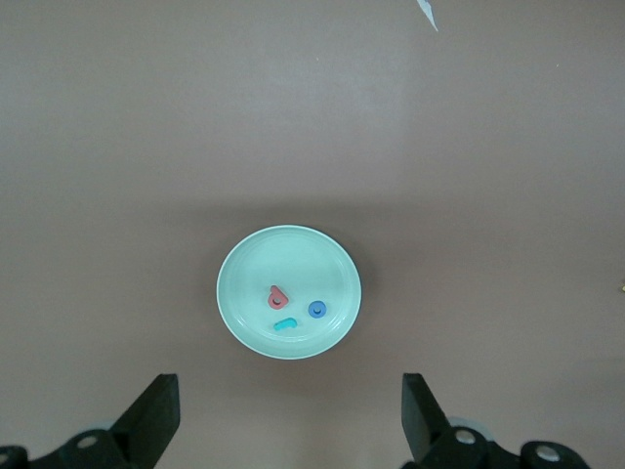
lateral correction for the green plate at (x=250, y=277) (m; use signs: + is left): +0.082
